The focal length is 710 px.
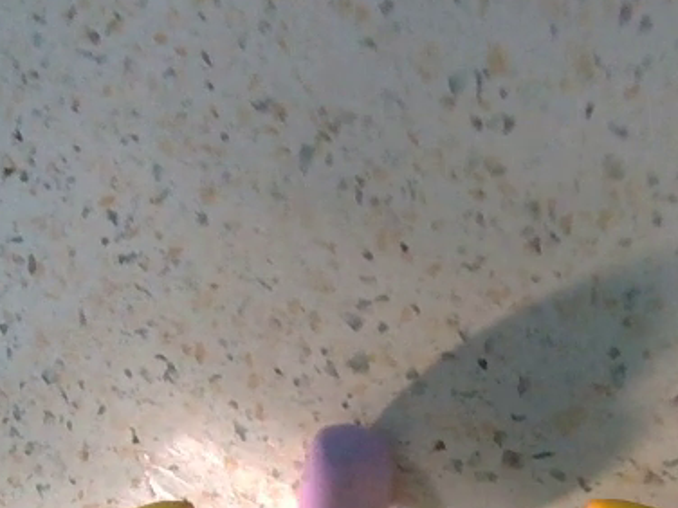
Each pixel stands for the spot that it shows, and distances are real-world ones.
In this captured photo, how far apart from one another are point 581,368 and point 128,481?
0.285 ft

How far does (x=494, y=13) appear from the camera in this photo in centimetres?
10.8

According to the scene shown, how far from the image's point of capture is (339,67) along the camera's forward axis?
117 mm

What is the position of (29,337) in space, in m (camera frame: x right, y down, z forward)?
(-0.061, 0.017, 0.142)

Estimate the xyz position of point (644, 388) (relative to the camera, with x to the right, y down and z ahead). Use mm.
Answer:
(46, 20, 103)

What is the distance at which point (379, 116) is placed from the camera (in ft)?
0.379

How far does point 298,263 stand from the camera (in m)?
0.121

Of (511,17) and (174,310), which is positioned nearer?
(511,17)

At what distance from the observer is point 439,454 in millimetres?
114

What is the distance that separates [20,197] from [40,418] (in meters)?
0.044

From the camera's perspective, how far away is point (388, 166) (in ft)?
0.378

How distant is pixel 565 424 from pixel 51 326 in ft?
0.321

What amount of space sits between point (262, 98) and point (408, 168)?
0.029 meters

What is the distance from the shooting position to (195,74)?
4.99 inches

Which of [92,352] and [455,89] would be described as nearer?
[455,89]

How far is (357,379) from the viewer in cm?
11.8

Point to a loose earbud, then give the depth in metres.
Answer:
[347, 489], 0.104 metres
